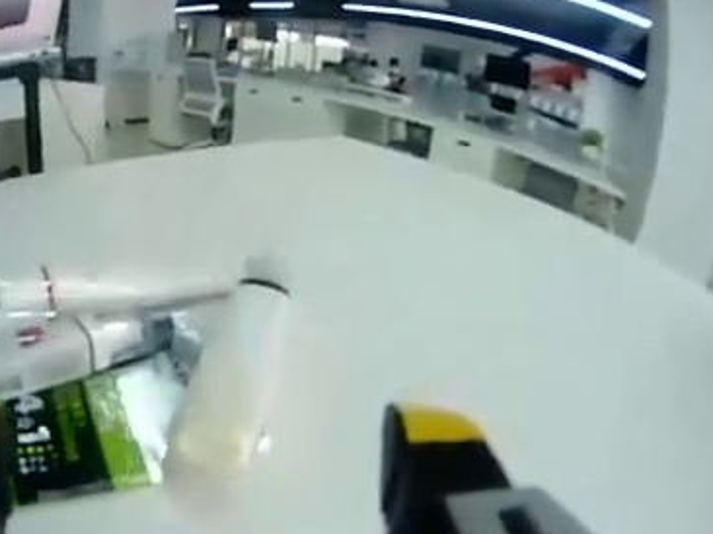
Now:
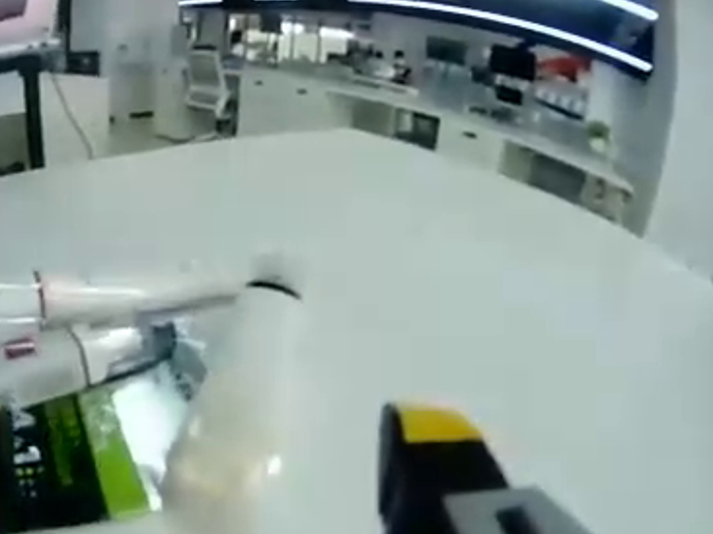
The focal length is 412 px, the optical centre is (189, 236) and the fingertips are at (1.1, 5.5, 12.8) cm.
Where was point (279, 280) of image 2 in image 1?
[271, 278]
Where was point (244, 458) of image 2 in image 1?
[237, 440]
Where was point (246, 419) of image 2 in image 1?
[239, 405]
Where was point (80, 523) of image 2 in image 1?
[87, 494]
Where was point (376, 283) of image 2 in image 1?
[364, 283]
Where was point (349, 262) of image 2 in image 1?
[338, 263]
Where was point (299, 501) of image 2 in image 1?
[288, 479]
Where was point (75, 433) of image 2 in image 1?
[80, 414]
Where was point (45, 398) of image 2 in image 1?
[54, 383]
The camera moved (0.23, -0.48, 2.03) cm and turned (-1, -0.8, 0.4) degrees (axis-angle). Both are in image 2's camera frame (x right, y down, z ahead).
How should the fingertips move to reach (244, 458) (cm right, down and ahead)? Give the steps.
In image 1: (237, 440)
Lens distortion: too large to triangulate
Estimated depth ~ 15.1 cm
Right of the camera ~ 2.3 cm
Down from the camera ~ 9.2 cm
From the fingertips = (right, down, depth) - fingertips = (2.3, 9.2, 15.1) - (1.1, 5.5, 12.8) = (1.2, 3.7, 2.3) cm
Would closing now pinch that exact spot? no
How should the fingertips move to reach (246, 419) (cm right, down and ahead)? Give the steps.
In image 1: (239, 405)
Lens distortion: too large to triangulate
Estimated depth ~ 16.2 cm
Right of the camera ~ 2.4 cm
Down from the camera ~ 7.8 cm
From the fingertips = (right, down, depth) - fingertips = (2.4, 7.8, 16.2) - (1.1, 5.5, 12.8) = (1.3, 2.3, 3.4) cm
Would closing now pinch that exact spot? no
